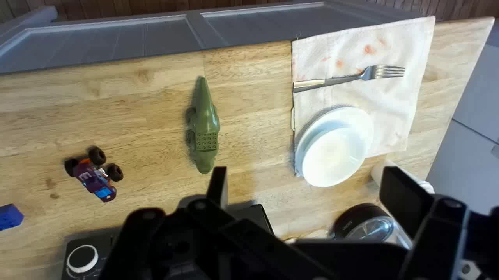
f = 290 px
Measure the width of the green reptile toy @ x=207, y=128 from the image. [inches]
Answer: 1.8 inches
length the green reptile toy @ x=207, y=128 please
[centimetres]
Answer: 15.5 centimetres
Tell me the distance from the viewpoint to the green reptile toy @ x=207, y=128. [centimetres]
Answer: 41.8 centimetres
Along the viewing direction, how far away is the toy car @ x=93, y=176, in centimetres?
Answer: 43.3 centimetres
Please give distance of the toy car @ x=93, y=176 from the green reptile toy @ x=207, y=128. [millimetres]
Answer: 189 millimetres
